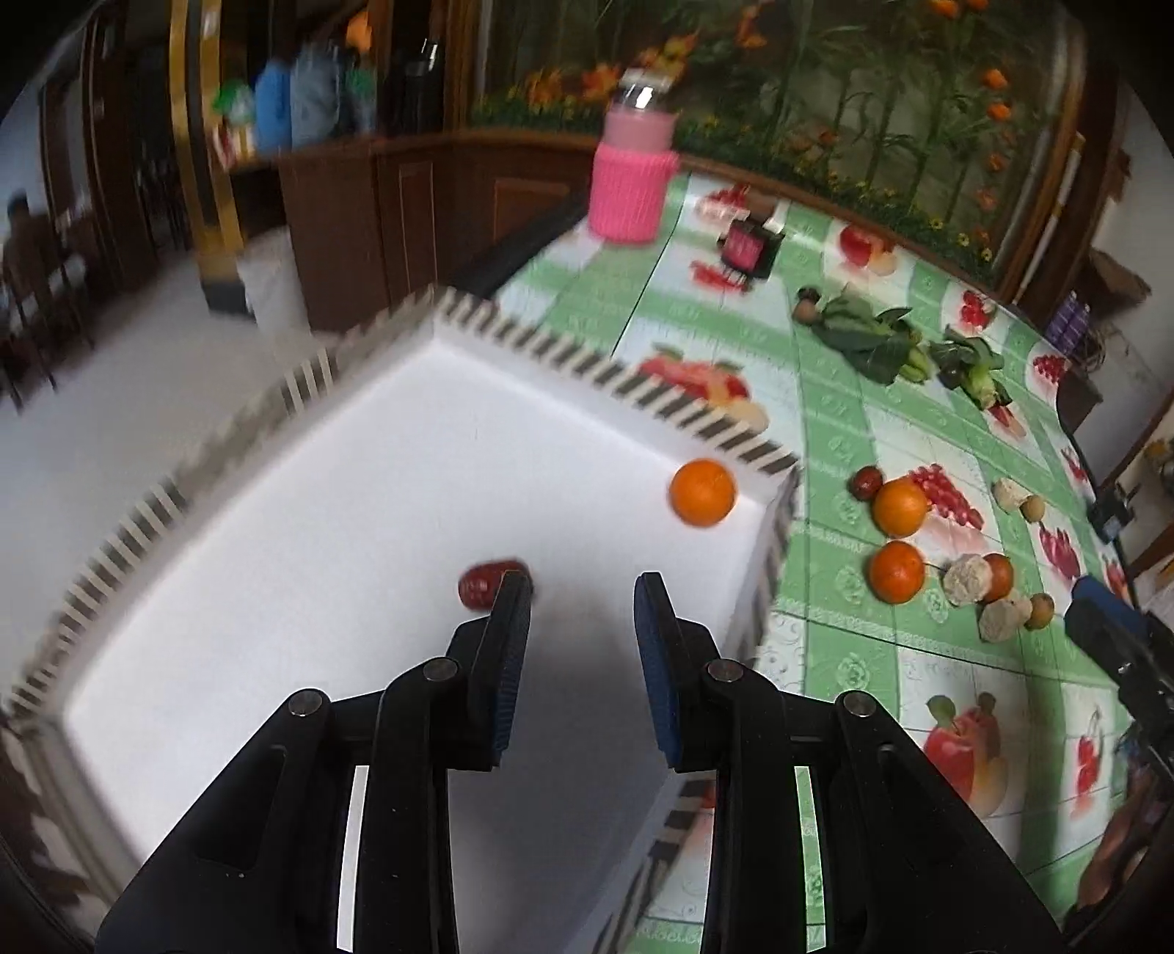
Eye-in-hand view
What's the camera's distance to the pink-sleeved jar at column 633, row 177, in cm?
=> Estimated at 36 cm.
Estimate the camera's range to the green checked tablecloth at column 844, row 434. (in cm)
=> Approximately 28 cm.
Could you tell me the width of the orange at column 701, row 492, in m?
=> About 0.03 m, judging by the image.
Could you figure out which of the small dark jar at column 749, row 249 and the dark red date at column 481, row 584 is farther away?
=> The more distant is the small dark jar.
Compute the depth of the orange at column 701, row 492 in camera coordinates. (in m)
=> Roughly 0.20 m from the viewpoint.
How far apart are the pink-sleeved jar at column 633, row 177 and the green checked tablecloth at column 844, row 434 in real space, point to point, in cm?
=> I'd say 30 cm.
